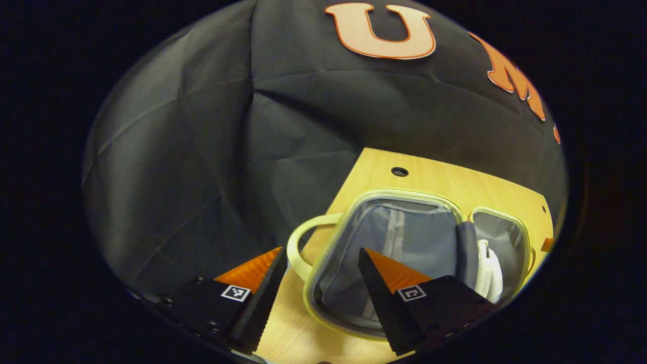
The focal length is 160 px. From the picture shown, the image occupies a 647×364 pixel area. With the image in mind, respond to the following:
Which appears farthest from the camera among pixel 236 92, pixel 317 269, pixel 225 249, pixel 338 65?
pixel 225 249

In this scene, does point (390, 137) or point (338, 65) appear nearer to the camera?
point (338, 65)

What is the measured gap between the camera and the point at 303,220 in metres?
0.796

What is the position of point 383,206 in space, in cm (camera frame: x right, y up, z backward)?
(12.7, -5.2, -31.8)

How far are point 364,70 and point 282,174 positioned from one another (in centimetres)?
55.2

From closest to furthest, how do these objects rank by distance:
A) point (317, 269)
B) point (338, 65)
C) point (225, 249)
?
point (317, 269) → point (338, 65) → point (225, 249)

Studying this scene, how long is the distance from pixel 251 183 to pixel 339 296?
58.2cm

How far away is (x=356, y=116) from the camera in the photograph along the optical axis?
49.7 centimetres

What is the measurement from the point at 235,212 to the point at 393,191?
0.579m

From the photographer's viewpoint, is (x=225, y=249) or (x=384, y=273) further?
(x=225, y=249)

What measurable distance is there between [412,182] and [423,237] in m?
0.241

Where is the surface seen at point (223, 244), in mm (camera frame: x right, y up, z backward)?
(-413, -284, -540)

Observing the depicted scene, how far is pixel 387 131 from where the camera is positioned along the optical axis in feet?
1.649

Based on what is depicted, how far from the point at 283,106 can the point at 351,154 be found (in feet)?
1.138

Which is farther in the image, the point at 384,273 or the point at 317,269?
the point at 317,269

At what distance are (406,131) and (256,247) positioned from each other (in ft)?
2.846

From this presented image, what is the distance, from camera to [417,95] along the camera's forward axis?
352 mm

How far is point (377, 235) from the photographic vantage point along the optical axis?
0.270 metres

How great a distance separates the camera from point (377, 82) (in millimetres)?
372

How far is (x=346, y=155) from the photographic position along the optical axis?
2.143 ft

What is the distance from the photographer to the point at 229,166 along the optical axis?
1.716 feet

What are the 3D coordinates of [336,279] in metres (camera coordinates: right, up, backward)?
(0.021, -0.162, -0.204)

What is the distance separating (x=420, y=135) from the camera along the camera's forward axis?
45.9 cm
